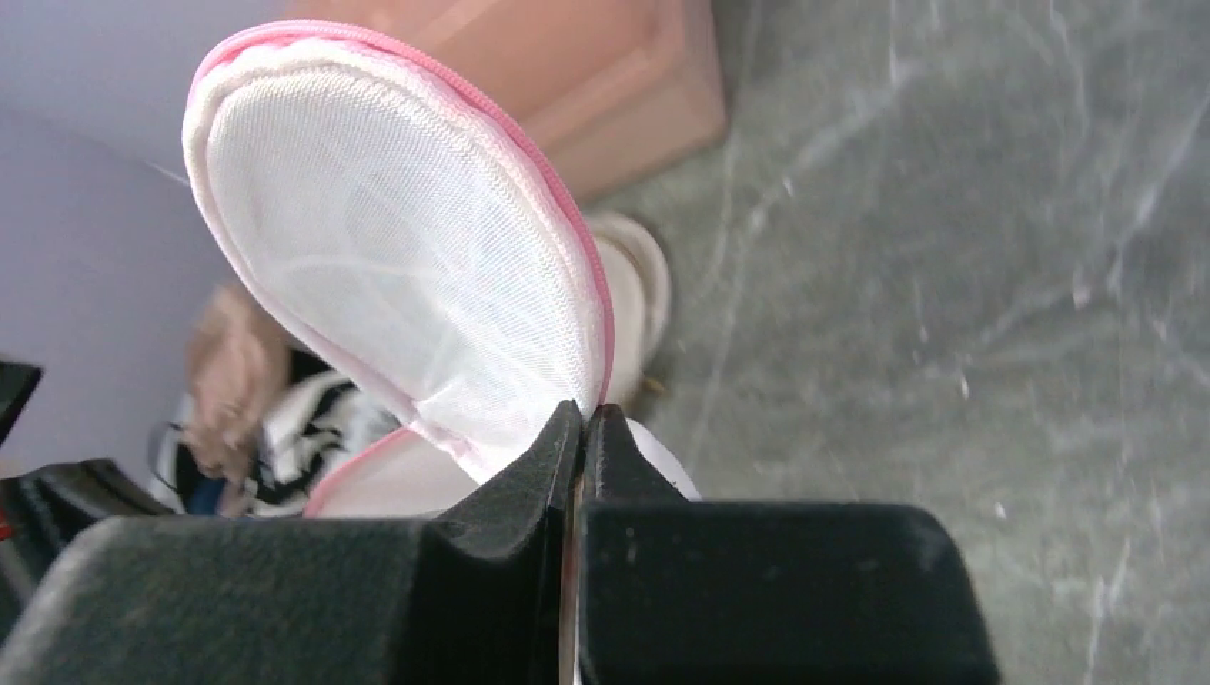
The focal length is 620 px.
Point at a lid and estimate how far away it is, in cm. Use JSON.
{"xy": [384, 199], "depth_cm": 14.6}
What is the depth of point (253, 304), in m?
0.55
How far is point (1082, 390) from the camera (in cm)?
31.4
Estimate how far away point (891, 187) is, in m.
0.41
